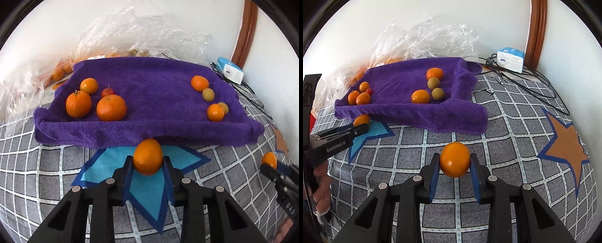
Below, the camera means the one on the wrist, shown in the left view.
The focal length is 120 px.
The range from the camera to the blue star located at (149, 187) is 4.5 inches.
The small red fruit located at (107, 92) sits 6.6 inches from the camera.
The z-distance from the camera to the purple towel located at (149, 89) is 8.1 inches.
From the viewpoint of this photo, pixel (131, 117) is 6.4 inches away.
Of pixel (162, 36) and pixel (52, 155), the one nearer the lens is pixel (52, 155).
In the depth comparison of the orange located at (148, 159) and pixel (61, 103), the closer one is the orange located at (148, 159).
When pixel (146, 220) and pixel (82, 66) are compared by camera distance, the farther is pixel (82, 66).
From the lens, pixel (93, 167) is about 4.7 inches away.
